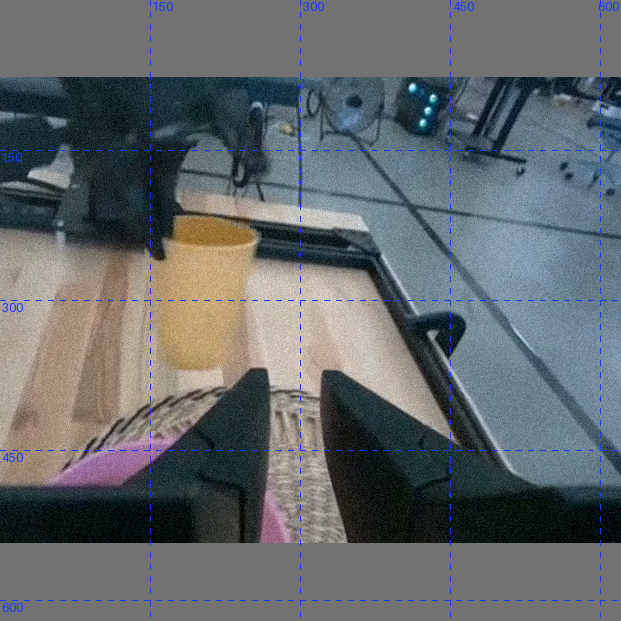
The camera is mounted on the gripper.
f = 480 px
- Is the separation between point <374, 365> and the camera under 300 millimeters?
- No.
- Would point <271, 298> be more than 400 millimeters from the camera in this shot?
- Yes.
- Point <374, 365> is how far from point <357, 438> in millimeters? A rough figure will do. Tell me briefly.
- The estimated distance from point <374, 365> to point <357, 438> is 454 millimeters.
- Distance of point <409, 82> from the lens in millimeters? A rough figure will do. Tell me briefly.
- The z-distance from the camera to point <409, 82> is 4472 millimeters.
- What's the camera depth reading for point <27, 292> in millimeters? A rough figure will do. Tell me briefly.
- Point <27, 292> has a depth from the camera of 458 millimeters.
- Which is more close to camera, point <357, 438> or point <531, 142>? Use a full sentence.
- Comparing point <357, 438> with point <531, 142>, the nearer to the camera is point <357, 438>.
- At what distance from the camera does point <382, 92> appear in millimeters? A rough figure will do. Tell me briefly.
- Point <382, 92> is at a depth of 3811 millimeters.
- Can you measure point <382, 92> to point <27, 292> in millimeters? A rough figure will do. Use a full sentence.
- The segment joining point <382, 92> and point <27, 292> has a length of 3847 millimeters.
